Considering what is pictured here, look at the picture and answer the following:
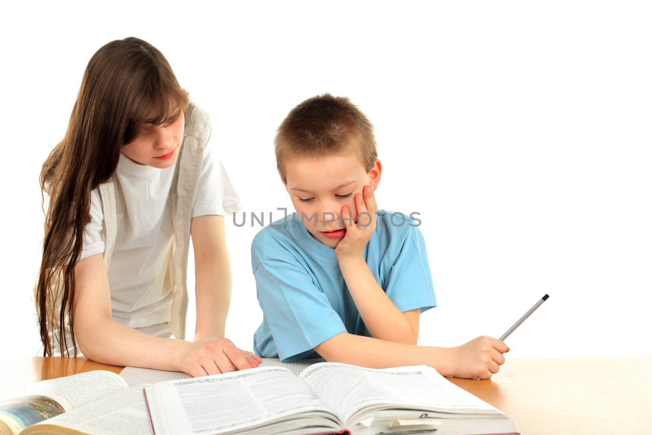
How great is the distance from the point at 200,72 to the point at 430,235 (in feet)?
4.03

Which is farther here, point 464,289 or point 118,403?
point 464,289

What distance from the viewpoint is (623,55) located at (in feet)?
8.18

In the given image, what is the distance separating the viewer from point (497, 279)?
253 cm

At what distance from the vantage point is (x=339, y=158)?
3.50ft

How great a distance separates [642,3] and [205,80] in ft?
6.29

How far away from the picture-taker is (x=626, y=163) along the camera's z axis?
2.53 m

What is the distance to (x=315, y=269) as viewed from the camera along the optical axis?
1154 millimetres

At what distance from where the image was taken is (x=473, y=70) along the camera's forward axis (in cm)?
252

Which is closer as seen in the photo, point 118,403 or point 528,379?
point 118,403

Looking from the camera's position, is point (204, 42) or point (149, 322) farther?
point (204, 42)

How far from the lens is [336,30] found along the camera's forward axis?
2484 mm

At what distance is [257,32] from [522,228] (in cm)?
143

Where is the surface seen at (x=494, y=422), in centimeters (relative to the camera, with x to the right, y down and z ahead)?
(21, 25, 70)

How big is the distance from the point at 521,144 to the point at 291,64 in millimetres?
1069

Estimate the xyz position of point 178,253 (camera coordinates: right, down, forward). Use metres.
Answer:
(-0.38, 0.09, 1.46)

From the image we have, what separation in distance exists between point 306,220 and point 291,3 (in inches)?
64.2

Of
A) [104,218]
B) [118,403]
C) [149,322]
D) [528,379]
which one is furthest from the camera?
[149,322]

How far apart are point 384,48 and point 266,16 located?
53 cm

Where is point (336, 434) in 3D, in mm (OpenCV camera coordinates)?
(12, 256, 675)

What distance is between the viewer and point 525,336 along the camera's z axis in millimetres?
2534

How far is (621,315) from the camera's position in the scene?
2.51 meters

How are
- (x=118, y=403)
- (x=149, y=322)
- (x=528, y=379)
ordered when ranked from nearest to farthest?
(x=118, y=403), (x=528, y=379), (x=149, y=322)
